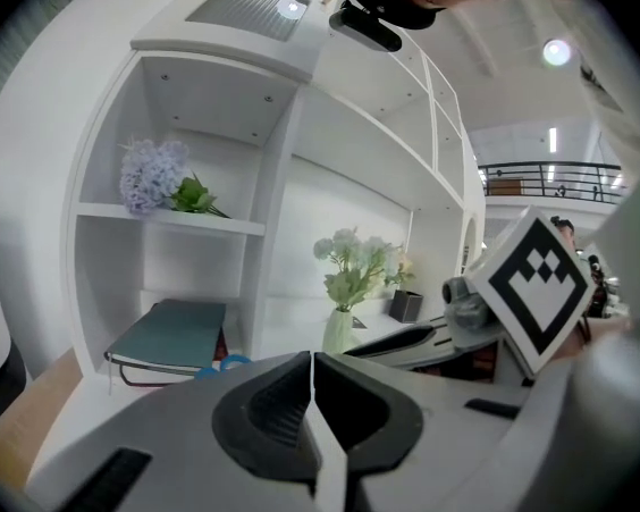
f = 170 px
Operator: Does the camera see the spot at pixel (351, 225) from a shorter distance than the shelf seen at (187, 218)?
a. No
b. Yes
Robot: a. No
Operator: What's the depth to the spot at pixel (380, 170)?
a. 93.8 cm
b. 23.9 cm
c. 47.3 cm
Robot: c. 47.3 cm
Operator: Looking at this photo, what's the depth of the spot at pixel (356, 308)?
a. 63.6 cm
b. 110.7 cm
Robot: a. 63.6 cm
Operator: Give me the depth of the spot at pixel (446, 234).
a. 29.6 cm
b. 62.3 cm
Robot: b. 62.3 cm
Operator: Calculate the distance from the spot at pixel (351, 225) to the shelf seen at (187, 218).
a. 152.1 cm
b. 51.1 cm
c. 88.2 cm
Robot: b. 51.1 cm
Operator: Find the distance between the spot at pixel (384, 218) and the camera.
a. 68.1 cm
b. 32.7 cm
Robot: a. 68.1 cm
